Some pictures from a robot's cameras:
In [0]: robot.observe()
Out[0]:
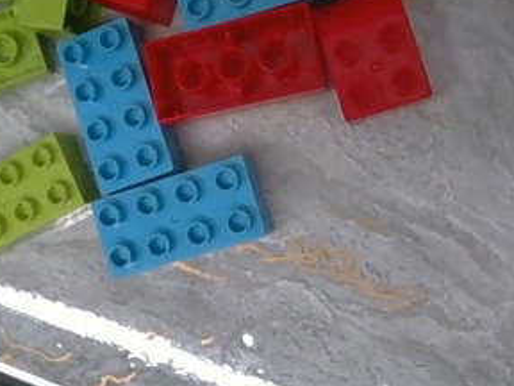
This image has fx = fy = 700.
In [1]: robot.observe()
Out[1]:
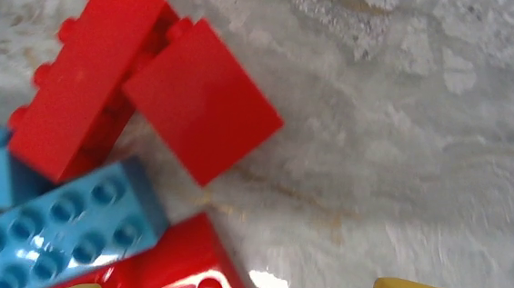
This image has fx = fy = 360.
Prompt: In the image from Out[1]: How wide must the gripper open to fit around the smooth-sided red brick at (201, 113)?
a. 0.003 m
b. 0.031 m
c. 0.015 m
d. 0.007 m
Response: b

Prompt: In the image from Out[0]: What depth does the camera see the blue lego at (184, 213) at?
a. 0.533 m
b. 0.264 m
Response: b

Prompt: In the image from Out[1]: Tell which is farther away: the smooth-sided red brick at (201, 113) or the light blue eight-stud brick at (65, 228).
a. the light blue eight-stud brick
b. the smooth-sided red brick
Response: a

